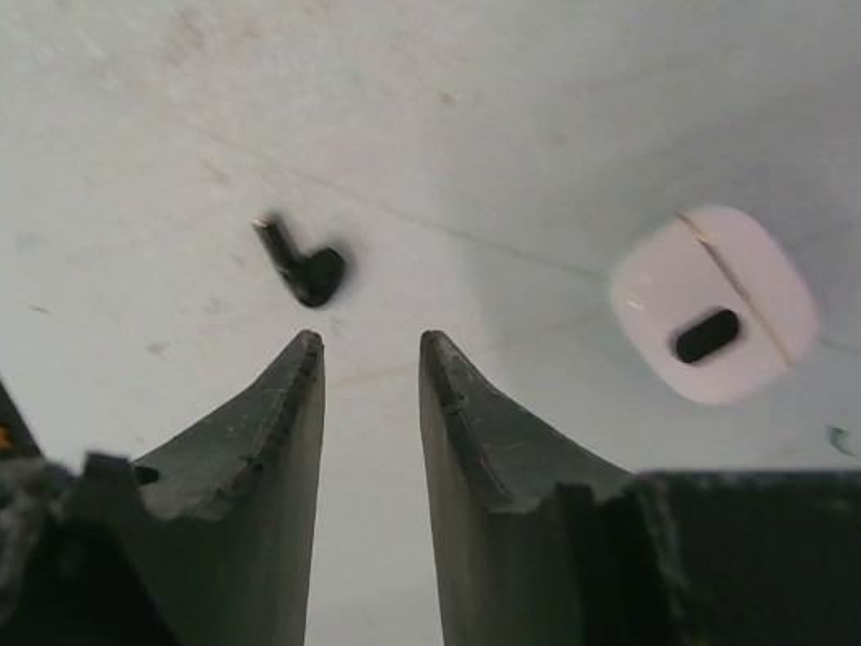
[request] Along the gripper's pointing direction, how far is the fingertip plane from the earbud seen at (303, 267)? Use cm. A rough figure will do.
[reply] Around 5 cm forward.
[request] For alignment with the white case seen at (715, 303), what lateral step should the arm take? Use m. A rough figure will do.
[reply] Maybe 0.09 m to the right.
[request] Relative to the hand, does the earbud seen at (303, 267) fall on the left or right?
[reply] Left.
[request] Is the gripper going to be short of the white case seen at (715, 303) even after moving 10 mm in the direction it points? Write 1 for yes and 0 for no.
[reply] 1
